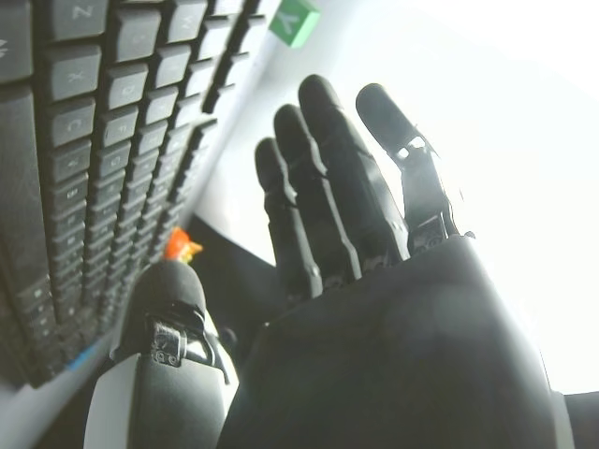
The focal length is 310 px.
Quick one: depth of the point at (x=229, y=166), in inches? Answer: 21.4 inches
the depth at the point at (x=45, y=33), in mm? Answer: 78 millimeters
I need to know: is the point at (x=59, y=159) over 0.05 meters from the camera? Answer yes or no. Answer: yes
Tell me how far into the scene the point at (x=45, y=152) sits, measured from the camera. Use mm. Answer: 108 millimeters
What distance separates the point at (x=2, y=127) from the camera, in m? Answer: 0.086 meters
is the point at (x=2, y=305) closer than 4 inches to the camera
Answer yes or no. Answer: no
